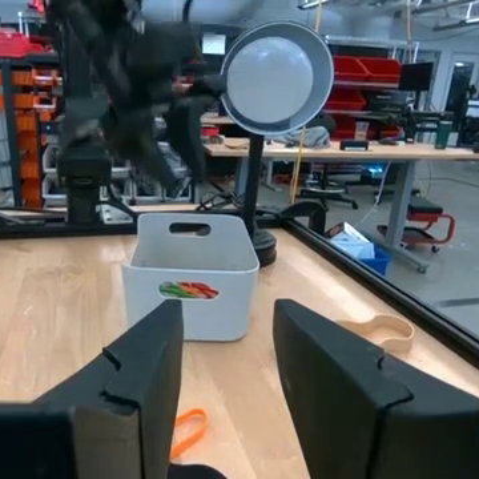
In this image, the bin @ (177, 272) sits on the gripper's left.
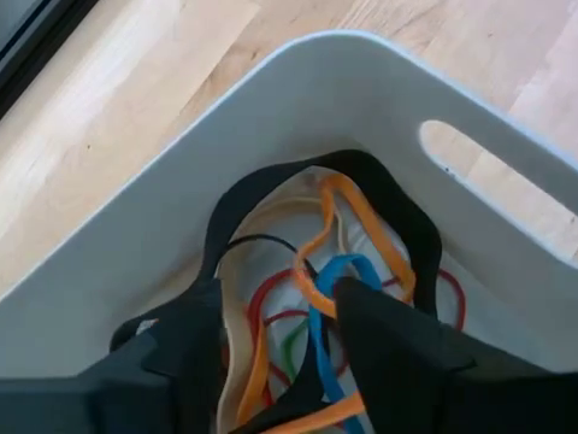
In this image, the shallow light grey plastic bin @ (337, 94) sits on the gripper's right.
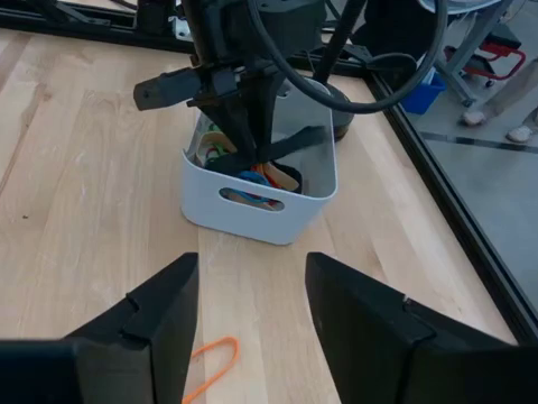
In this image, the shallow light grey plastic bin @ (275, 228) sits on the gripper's right.
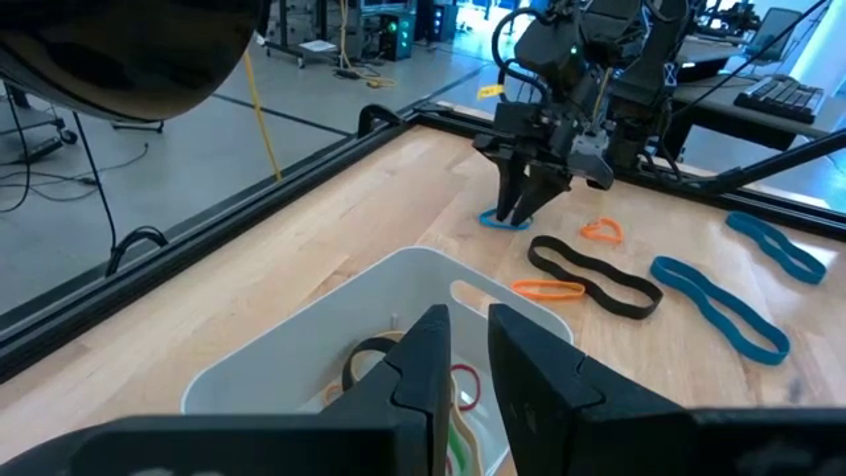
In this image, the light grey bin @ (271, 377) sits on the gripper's left.
